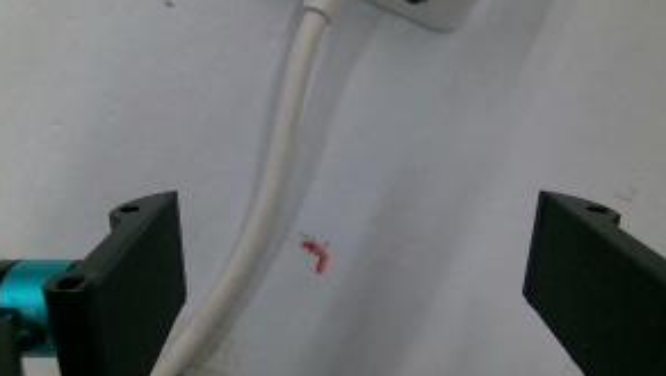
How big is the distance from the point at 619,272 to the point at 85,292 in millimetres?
81

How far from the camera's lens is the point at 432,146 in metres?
0.162

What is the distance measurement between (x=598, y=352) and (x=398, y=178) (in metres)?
0.085

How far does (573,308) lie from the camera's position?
0.092m

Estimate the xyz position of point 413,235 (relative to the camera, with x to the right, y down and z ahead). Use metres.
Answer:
(0.025, 0.015, 0.158)

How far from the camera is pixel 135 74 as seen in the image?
0.157 meters

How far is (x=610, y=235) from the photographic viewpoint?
0.085 m

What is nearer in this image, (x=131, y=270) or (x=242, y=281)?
(x=131, y=270)

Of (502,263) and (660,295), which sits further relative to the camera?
(502,263)

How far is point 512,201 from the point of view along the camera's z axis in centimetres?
16.2

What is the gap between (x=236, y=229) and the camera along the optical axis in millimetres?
154

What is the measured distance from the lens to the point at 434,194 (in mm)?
160

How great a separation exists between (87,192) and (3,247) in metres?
0.031

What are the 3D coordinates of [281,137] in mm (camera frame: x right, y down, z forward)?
(-16, -15, 152)

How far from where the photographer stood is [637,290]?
0.076 metres

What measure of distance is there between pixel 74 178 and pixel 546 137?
0.152m

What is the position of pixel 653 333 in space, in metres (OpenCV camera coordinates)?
(0.047, 0.021, 0.073)

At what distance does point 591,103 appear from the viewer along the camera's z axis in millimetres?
168

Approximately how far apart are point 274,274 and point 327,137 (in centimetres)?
4.6
